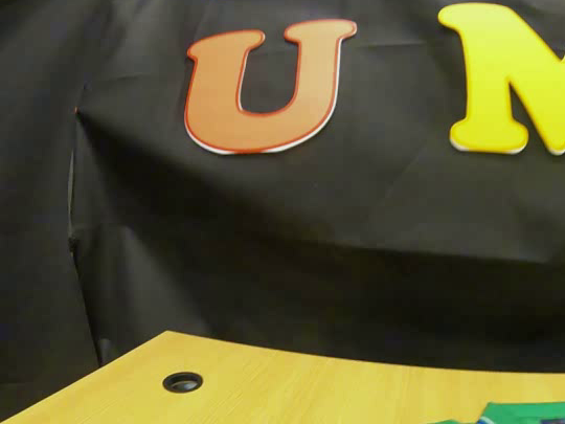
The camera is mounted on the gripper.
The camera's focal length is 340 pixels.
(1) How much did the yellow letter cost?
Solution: The photo can't show what the yellow letter cost.
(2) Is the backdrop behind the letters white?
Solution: No, it's black.
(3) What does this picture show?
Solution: It shows a light wood tabletop with a round black-rimmed hole, in front of a black backdrop with an orange letter U and part of a yellow letter, with something green at the bottom right edge.
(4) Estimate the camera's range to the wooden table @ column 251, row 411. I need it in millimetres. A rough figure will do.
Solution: That's 307mm.
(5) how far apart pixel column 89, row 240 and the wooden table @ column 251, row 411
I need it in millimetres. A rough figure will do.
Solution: Straight line: 564mm.
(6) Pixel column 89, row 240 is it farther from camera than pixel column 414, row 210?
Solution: Yes
